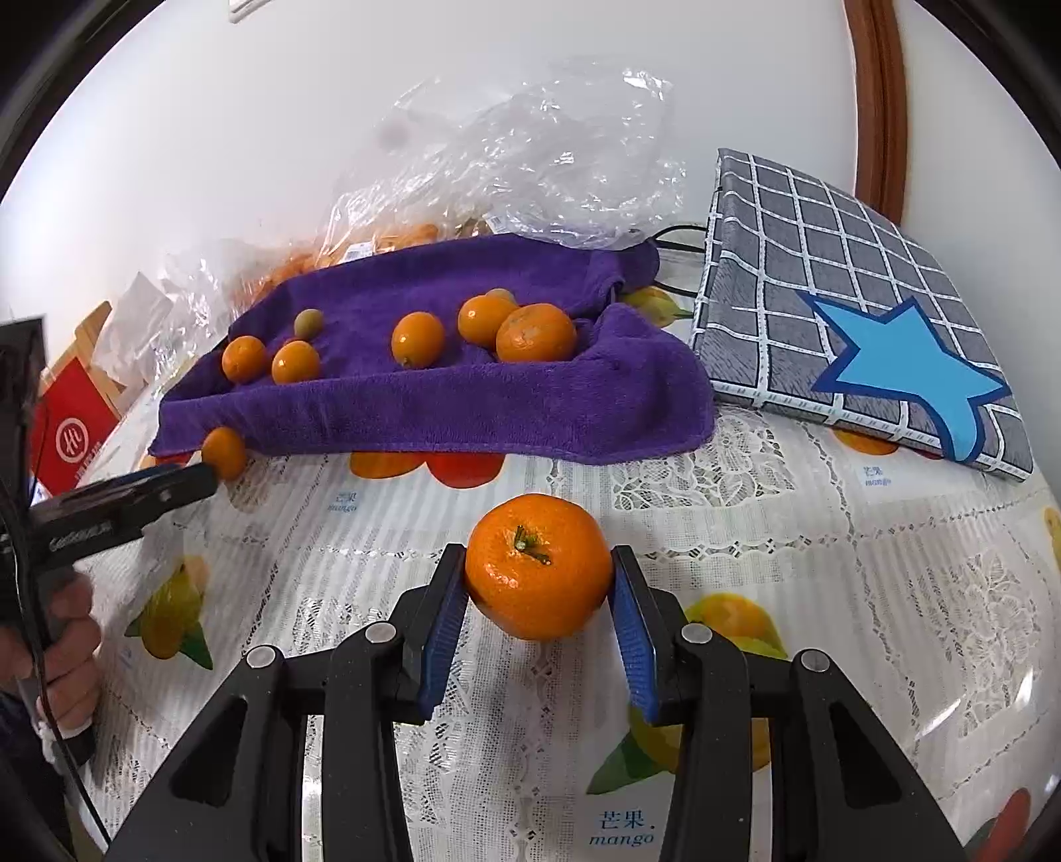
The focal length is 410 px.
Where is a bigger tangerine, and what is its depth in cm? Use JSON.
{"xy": [539, 561], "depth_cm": 9.8}
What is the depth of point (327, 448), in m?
0.199
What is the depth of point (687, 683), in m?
0.064
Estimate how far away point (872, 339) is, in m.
0.178
